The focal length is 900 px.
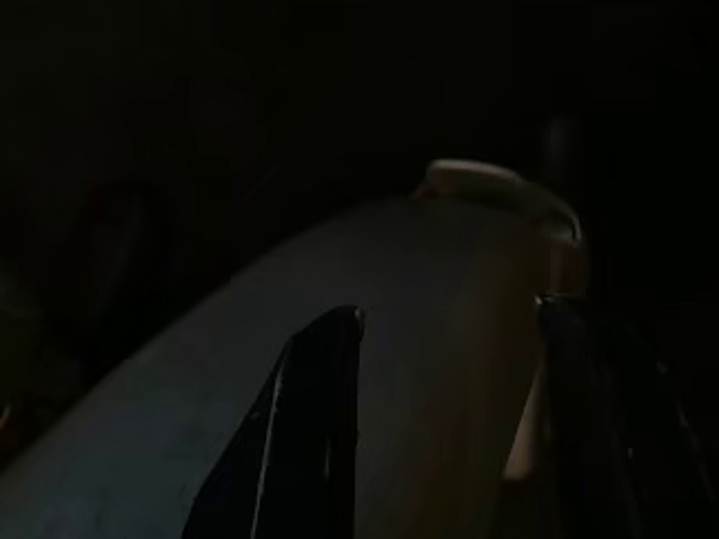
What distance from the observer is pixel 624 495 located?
7.8 cm

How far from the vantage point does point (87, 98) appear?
2.208 ft

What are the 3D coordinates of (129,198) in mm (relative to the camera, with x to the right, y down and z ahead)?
(-174, -55, 682)

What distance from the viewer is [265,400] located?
9.0 centimetres

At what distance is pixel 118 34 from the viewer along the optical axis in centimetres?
65.8

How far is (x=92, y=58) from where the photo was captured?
26.20 inches

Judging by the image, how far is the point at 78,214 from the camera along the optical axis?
69.3 cm

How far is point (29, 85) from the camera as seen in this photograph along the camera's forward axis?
0.678 metres

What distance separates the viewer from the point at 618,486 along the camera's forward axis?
0.079m

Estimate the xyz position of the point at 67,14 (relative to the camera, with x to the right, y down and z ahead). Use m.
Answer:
(-0.220, -0.193, 0.662)

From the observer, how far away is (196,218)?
0.677m
